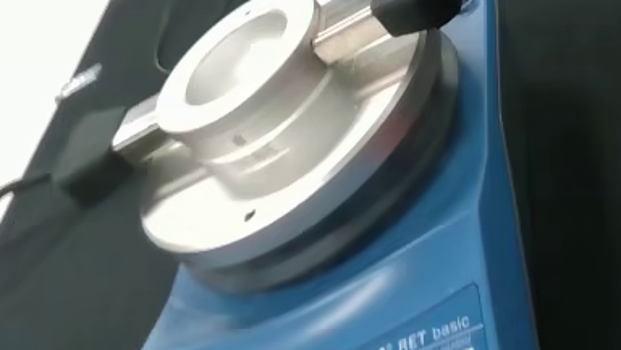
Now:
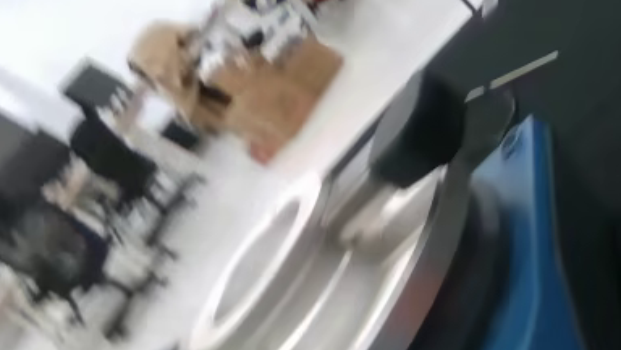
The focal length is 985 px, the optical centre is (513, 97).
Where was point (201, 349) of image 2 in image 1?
[174, 124]
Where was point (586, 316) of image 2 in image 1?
[514, 172]
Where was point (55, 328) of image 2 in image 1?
out of view
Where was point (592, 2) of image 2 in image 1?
out of view
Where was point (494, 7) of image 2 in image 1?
out of view
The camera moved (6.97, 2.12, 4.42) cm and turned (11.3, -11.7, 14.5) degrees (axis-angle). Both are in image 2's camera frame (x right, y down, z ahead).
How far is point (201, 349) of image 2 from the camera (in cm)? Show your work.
In image 1: (174, 124)
Lens distortion: small
Without the rotation = (174, 124) rotated by (-11.3, 11.7, -14.5) degrees = (420, 374)
Parallax in x = 420 - 201 = 219 px
Pixels from centre = 420 - 513 = -93 px
Depth = (focal length × move right - pixels from centre × move ahead) / parallax = (985 × 6.97 - (-93) × 4.42) / 219 = (6865.45 - (-411.06)) / 219 = 7276.51 / 219 = 33.2 cm
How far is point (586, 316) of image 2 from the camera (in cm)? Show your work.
In image 1: (514, 172)
Lens distortion: small
Without the rotation = (514, 172) rotated by (-11.3, 11.7, -14.5) degrees = (766, 347)
Parallax in x = 766 - 586 = 180 px
Pixels from centre = 766 - 513 = 253 px
Depth = (focal length × move right - pixels from centre × move ahead) / parallax = (985 × 6.97 - 253 × 4.42) / 180 = (6865.45 - 1118.26) / 180 = 5747.19 / 180 = 31.9 cm
